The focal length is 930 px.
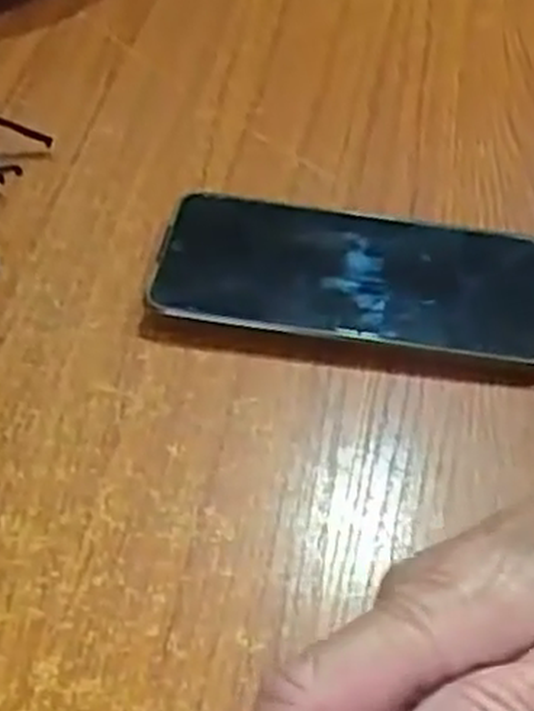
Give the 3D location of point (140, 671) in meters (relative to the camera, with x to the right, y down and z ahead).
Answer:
(-0.040, 0.099, 0.283)

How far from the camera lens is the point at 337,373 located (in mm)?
368

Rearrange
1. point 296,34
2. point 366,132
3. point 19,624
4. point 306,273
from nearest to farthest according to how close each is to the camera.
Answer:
1. point 19,624
2. point 306,273
3. point 366,132
4. point 296,34

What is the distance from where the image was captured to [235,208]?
1.355 feet

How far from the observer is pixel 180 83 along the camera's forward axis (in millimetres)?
507

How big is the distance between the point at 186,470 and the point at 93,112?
23.2 centimetres

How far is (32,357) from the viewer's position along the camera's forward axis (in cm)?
37.0

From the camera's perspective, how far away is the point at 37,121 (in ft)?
1.535

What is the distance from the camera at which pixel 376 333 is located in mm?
372

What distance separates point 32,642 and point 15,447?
0.259ft

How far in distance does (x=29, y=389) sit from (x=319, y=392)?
0.112 meters

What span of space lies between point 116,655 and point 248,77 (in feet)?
1.069

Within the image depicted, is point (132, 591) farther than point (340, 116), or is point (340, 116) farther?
point (340, 116)

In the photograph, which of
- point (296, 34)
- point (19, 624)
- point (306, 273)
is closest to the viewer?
point (19, 624)

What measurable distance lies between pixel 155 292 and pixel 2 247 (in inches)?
3.23

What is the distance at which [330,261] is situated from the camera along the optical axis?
39.5 cm

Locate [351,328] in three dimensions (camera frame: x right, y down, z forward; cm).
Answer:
(3.4, -1.0, 37.1)

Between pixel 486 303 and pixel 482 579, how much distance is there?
0.201m

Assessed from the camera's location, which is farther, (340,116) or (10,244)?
(340,116)

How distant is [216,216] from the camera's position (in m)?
0.411

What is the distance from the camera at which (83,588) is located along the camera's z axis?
0.302m

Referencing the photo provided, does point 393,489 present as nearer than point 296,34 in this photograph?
Yes

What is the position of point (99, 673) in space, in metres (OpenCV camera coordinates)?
(-0.052, 0.099, 0.281)
